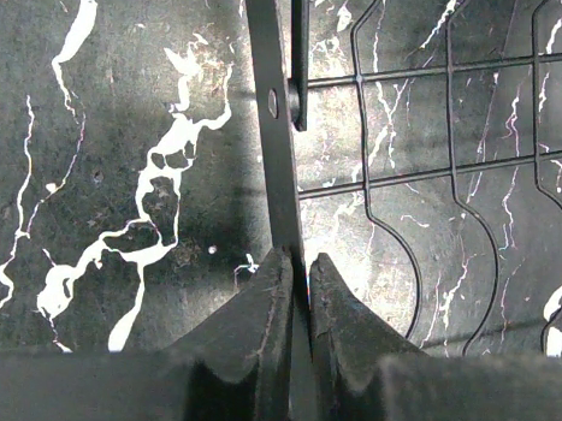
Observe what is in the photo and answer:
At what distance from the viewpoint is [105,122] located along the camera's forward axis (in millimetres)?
188

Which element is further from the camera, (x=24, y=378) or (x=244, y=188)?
(x=244, y=188)

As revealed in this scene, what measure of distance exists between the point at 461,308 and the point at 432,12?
126 millimetres

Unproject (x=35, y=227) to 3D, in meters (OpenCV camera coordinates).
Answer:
(-0.087, 0.006, 0.190)

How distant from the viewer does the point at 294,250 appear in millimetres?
147

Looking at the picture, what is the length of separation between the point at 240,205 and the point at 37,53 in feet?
0.287

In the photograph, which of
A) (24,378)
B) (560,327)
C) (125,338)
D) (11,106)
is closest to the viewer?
(24,378)

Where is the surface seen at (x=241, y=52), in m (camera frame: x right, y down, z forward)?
(-0.014, -0.058, 0.191)

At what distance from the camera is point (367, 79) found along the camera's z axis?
201 mm

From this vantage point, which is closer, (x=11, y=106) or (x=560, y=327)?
(x=11, y=106)

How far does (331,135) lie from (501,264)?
97 millimetres

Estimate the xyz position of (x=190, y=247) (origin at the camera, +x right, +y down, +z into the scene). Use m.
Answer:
(-0.034, 0.014, 0.201)

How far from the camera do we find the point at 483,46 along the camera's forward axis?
207 millimetres

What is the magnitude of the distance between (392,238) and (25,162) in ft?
0.465

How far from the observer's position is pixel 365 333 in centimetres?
8.7

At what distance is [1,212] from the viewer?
0.187m

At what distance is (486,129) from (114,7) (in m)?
0.152

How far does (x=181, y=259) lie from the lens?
0.660ft

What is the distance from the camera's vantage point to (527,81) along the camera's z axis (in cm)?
21.3

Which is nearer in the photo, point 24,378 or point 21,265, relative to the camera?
point 24,378

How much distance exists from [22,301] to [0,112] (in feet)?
0.222

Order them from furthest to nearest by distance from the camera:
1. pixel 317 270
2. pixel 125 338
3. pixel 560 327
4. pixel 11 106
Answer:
pixel 560 327 > pixel 125 338 > pixel 11 106 > pixel 317 270

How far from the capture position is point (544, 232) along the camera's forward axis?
227 millimetres
